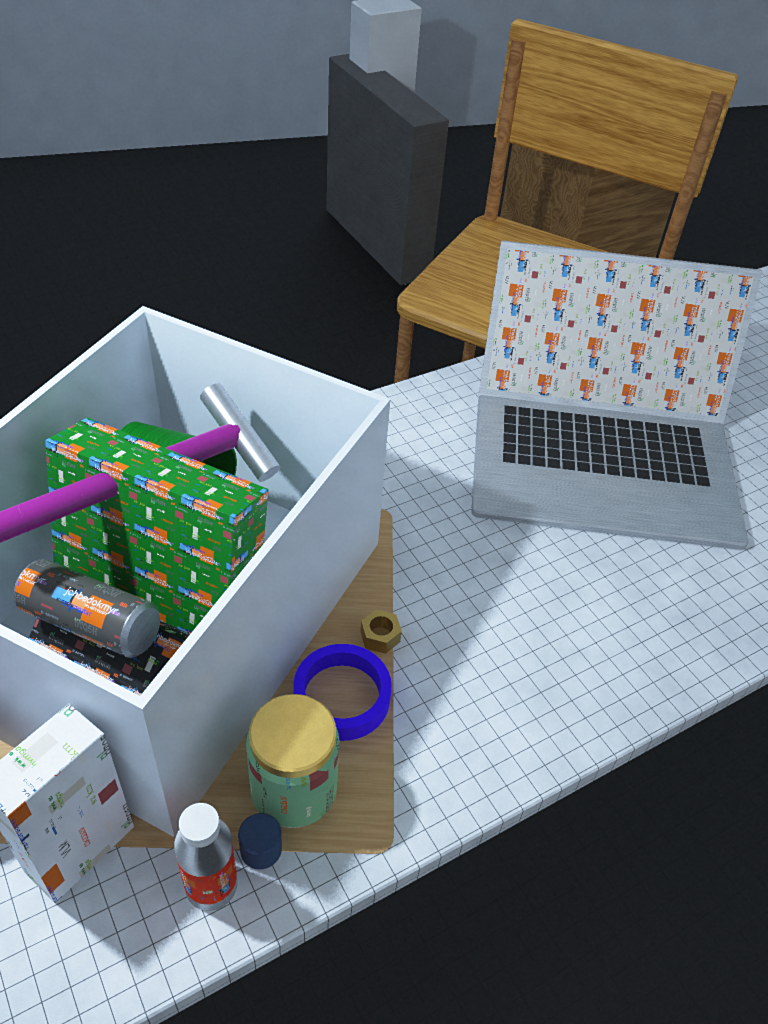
Q1. camera to the box at <61, 802> distance pls
[m] Answer in a sentence.
A1. The depth at the box at <61, 802> is 0.70 m.

Q2. Say the depth of the nut at <380, 622>. [m] Answer in a sentence.
A2. The nut at <380, 622> appears at a camera distance of 0.98 m.

Q3. which of the surface at <249, 154> and the laptop at <612, 394> does the camera see from farther away
Answer in a sentence.
A3. Seen from the camera, of the surface at <249, 154> and the laptop at <612, 394> the further one is the surface at <249, 154>.

Q4. If you measured from the camera, would the surface at <731, 333> or the surface at <244, 263> be closer? Answer in a sentence.
A4. Weighing the surface at <731, 333> against the surface at <244, 263> for camera distance, the nearer is the surface at <731, 333>.

Q5. Is the gap between the camera and the surface at <195, 597> smaller than 0.6 m? (Y/N)
A5. N

Q6. which of the surface at <479, 319> and the surface at <152, 226> does the camera see from farther away
Answer in a sentence.
A6. Between the surface at <479, 319> and the surface at <152, 226>, the greater distance from the camera belongs to the surface at <152, 226>.

Q7. Find the distance between the surface at <198, 627> and the camera. [m] Answer in a sentence.
A7. The camera's distance to the surface at <198, 627> comes out to 0.71 m.

